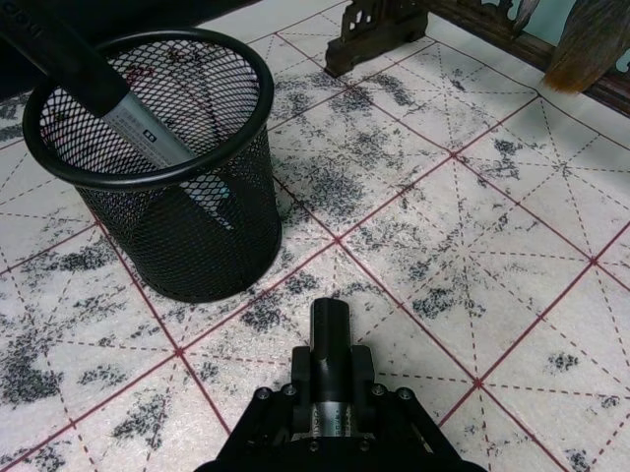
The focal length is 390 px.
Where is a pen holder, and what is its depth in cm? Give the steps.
Position in the image: (195, 223)
Opposite edges: (102, 223), (270, 74)
Span in pixels = √((270 − 102)² + (223 − 74)²) = 225 px
Actual span ≈ 8.6 cm
Depth = focal length × actual span / span in pixels = 390 × 8.6 / 225 = 14.9 cm
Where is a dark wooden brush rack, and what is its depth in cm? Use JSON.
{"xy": [375, 25], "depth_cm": 29.2}
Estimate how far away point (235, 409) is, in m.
0.171
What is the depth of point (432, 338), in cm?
18.8
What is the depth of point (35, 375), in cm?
17.7
